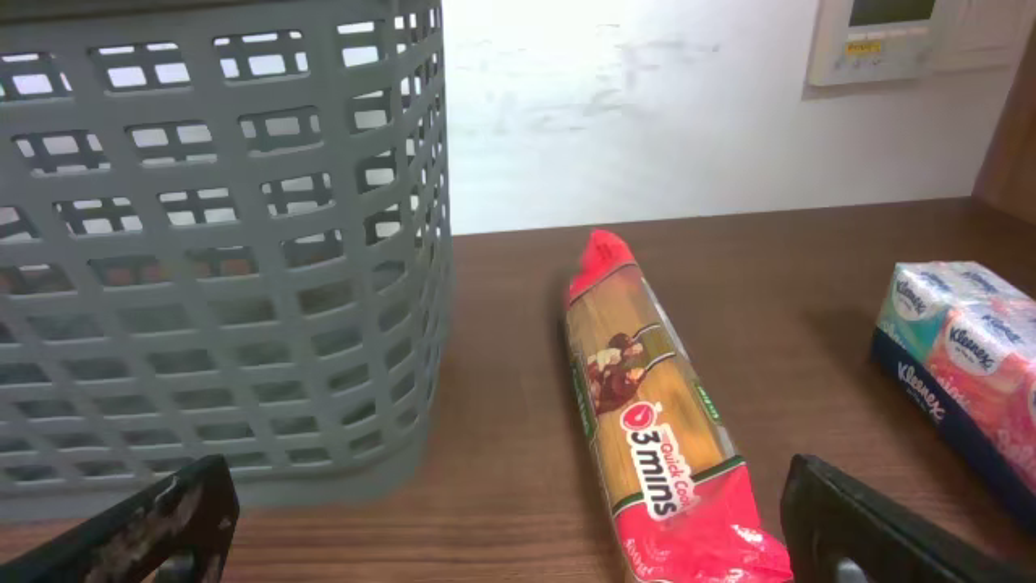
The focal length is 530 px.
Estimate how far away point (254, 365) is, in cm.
23.8
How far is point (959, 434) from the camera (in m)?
0.29
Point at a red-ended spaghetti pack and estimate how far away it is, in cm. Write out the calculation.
Pixel: (658, 429)
Edges: (591, 451), (710, 396)
Size in pixels = sqrt((710 - 591)^2 + (451 - 396)^2) = 131 px
Real size: about 7.1 cm
Distance from the camera = focal length * real size / size in pixels = 530 * 7.1 / 131 = 28.7 cm
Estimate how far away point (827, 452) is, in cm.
30.6
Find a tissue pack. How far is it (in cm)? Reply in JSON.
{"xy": [963, 350], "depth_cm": 28.7}
